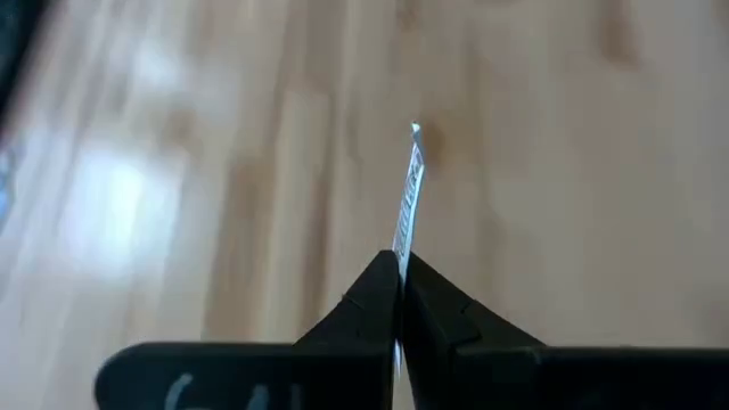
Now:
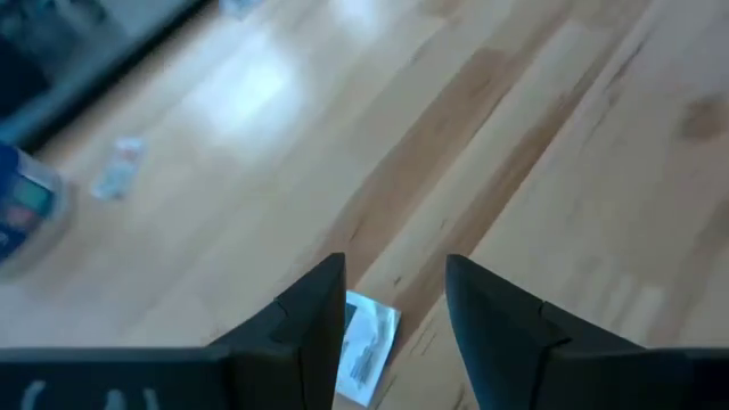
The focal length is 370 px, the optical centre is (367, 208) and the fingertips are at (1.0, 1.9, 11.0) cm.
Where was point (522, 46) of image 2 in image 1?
[263, 140]
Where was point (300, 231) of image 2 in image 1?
out of view
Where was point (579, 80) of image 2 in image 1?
[324, 153]
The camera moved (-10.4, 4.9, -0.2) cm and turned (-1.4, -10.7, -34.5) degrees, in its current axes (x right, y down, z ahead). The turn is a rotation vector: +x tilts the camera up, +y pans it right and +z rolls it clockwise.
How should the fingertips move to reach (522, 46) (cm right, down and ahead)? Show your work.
Same point in image 1: (263, 140)
Lens distortion: small
With the camera's turn undone = (263, 140) rotated by (1.4, 10.7, 34.5) degrees = (388, 106)
Disparity in x = 388 − 522 = -134 px
Pixels from centre = 388 − 367 = 21 px
Depth = (focal length × move right − pixels from centre × move ahead) ÷ disparity = (370 × (-10.4) − 21 × (-0.2)) ÷ (-134) = (-3848 − (-4.2)) ÷ (-134) = -3843.8 ÷ (-134) = 28.7 cm
Right of the camera ≈ 12.1 cm
Down from the camera ≈ -12.8 cm
From the fingertips = (right, down, depth) − fingertips = (12.1, -12.8, 28.7) − (1.0, 1.9, 11.0) = (11.1, -14.7, 17.7) cm
Between the fingers? no
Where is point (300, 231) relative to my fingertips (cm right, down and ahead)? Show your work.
Same point in image 1: out of view, so can't triangulate
Estimated depth ≈ 25.1 cm
Right of the camera = (x − centre x) × depth ÷ focal length = (300 − 367) × 25.1 ÷ 370 = -4.5 cm
Down from the camera = (y − centre y) × depth ÷ focal length = (231 − 208) × 25.1 ÷ 370 = 1.6 cm
From the fingertips = (right, down, depth) − fingertips = (-4.5, 1.6, 25.1) − (1.0, 1.9, 11.0) = (-5.5, -0.3, 14.1) cm
Between the fingers? no
